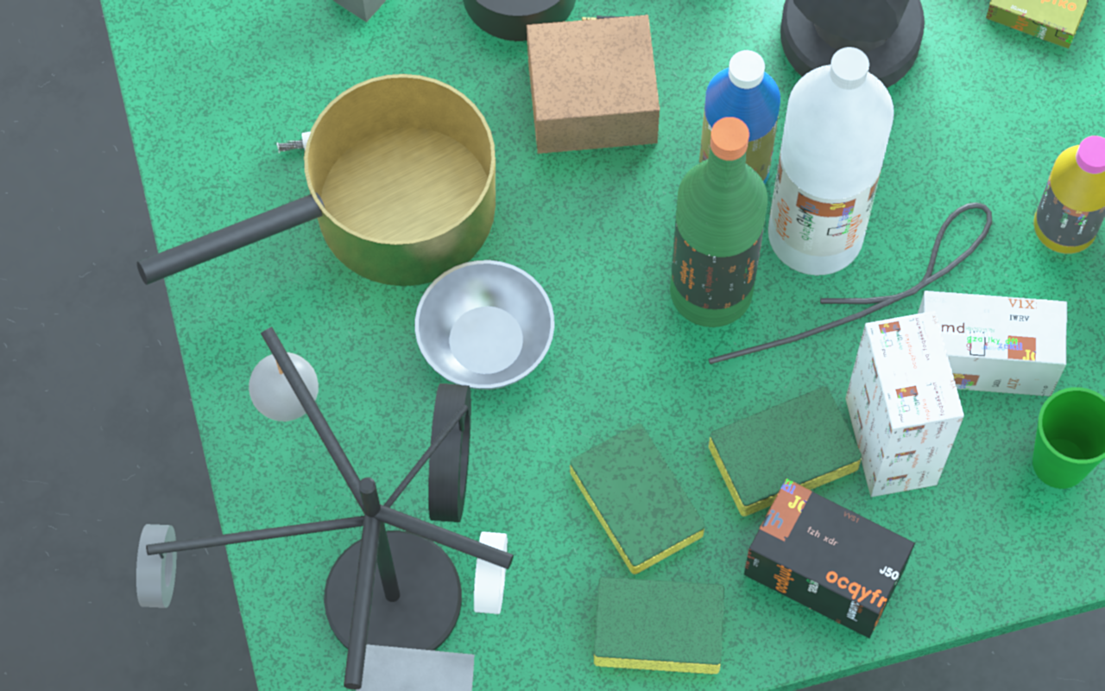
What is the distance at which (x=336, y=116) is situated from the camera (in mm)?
2248

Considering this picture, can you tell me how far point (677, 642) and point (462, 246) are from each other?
1.347 ft

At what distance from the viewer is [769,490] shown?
214.5cm

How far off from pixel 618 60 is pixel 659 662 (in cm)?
56.2

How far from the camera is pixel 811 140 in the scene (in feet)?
6.716

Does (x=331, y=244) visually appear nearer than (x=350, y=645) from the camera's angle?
No

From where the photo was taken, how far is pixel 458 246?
222.1cm

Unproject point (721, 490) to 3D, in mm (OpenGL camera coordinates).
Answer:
(149, -127, -2181)

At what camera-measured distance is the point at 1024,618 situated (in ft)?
6.996

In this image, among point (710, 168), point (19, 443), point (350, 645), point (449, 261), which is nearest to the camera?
point (350, 645)

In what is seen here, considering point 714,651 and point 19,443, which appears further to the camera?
point 19,443

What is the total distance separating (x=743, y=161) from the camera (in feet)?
6.583

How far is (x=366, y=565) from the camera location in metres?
1.905

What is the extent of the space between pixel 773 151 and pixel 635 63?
155 millimetres

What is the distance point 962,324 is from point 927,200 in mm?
175

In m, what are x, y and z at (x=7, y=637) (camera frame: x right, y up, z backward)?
(-0.650, -0.349, -2.954)

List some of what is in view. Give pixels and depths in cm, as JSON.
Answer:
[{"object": "bowl", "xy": [484, 325], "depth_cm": 224.0}, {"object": "sponge", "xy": [659, 625], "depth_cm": 209.7}]

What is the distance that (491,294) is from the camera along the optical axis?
224.5 cm
